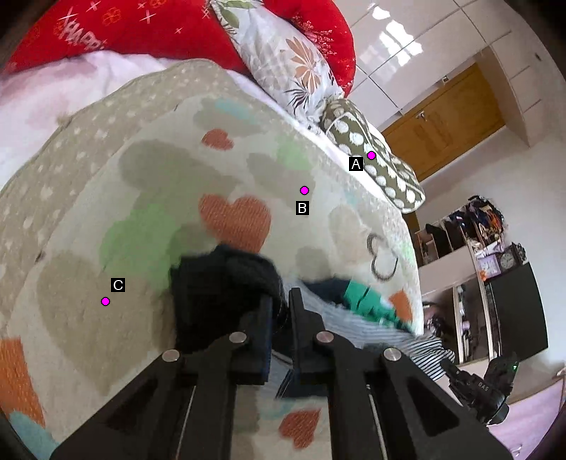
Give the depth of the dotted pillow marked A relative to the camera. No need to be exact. 53 cm
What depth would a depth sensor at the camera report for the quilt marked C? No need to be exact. 13 cm
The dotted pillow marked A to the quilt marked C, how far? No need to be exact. 62 cm
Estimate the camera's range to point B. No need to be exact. 34 cm
